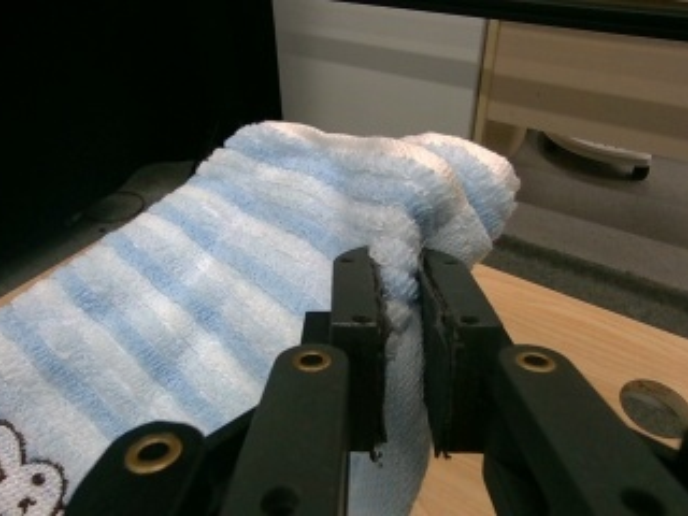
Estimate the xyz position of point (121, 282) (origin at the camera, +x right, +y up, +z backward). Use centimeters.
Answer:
(-5.9, -0.7, -12.5)

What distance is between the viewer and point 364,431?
78 mm

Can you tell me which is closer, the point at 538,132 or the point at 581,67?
the point at 581,67

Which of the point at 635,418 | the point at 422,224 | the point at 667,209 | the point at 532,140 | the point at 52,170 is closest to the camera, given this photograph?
the point at 422,224

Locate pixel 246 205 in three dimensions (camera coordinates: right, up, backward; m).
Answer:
(-0.033, 0.018, -0.157)

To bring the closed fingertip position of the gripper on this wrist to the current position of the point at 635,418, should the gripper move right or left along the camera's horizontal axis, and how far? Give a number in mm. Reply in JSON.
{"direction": "right", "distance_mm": 200}

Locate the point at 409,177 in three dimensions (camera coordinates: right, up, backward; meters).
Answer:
(0.017, 0.021, -0.119)

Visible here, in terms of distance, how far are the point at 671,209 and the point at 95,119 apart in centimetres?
177.5

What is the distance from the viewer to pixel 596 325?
40.0 centimetres

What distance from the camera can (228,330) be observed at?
4.44 inches

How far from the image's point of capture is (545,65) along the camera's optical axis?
1.179m

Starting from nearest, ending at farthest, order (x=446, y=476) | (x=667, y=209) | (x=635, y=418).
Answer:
(x=446, y=476) → (x=635, y=418) → (x=667, y=209)

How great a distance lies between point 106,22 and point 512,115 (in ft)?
3.644

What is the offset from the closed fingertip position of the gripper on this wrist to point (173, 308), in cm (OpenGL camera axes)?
(-5.4, -0.6, -0.7)

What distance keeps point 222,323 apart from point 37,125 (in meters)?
1.363

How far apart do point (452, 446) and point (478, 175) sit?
0.266 ft

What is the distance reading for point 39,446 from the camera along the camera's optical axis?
0.312 feet

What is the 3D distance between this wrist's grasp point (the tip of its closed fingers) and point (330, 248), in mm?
21

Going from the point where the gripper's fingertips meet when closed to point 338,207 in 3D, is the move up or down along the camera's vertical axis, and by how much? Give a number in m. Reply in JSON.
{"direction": "up", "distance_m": 0.021}

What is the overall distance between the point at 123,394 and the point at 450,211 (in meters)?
0.088

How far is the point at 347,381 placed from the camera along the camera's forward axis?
0.065 meters

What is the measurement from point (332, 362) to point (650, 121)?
134.5cm

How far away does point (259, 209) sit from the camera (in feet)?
0.500

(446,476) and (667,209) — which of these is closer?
(446,476)

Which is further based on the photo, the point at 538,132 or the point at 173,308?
the point at 538,132

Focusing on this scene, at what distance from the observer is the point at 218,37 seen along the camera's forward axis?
4.322 ft

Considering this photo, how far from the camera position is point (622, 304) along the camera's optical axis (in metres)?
1.209
